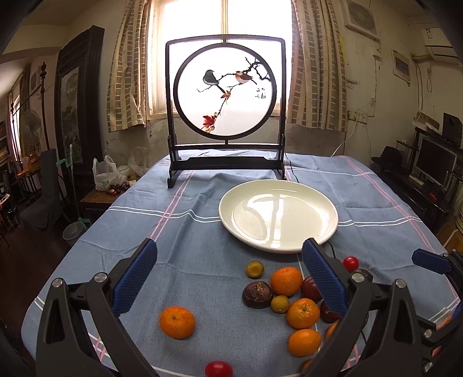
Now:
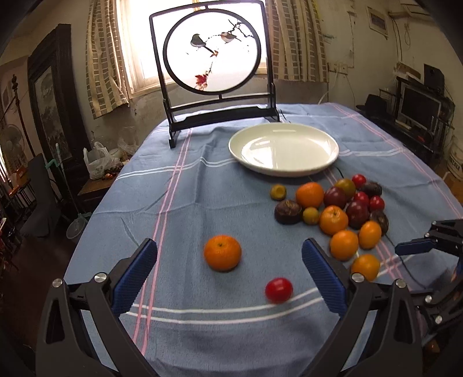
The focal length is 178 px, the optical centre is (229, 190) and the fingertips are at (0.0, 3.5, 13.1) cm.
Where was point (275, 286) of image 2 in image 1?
[214, 369]
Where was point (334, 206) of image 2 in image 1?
[307, 299]
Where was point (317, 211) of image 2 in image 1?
[288, 301]
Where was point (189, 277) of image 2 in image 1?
[142, 334]
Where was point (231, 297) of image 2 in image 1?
[175, 363]
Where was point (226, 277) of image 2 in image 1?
[175, 344]
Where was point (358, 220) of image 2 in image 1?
[332, 315]
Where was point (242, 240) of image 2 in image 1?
[201, 313]
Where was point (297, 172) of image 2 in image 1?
[283, 250]
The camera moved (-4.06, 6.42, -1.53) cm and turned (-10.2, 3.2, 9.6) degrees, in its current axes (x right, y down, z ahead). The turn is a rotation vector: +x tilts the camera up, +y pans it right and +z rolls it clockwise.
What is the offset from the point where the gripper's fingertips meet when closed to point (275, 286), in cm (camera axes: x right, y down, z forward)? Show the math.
Same point in image 1: (214, 369)
Lens distortion: large, but it mostly cancels out here
With the camera's turn undone = (214, 369) rotated by (10.2, -3.2, -9.6) degrees = (230, 315)
Disparity in x = 230 − 275 = -45 px
Pixels from centre = 230 − 229 = 1 px
Depth = (focal length × move right − pixels from centre × move ahead) / disparity = (178 × (-4.06) − 1 × (-1.53)) / (-45) = (-722.68 − (-1.53)) / (-45) = -721.15 / (-45) = 16.0 cm
Right of the camera ≈ 4.8 cm
Down from the camera ≈ 9.9 cm
From the fingertips = (right, down, depth) − fingertips = (4.8, 9.9, 16.0) − (0.0, 3.5, 13.1) = (4.8, 6.4, 2.9) cm
Is that point where the fingertips would close? no
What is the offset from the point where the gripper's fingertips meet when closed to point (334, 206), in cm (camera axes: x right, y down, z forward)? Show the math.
Same point in image 1: (307, 299)
Lens distortion: too large to triangulate
Depth by eye ≈ 22.1 cm
Right of the camera ≈ 14.9 cm
Down from the camera ≈ 2.2 cm
From the fingertips = (right, down, depth) − fingertips = (14.9, 2.2, 22.1) − (0.0, 3.5, 13.1) = (14.9, -1.3, 9.0) cm
Is that point where the fingertips would close? no
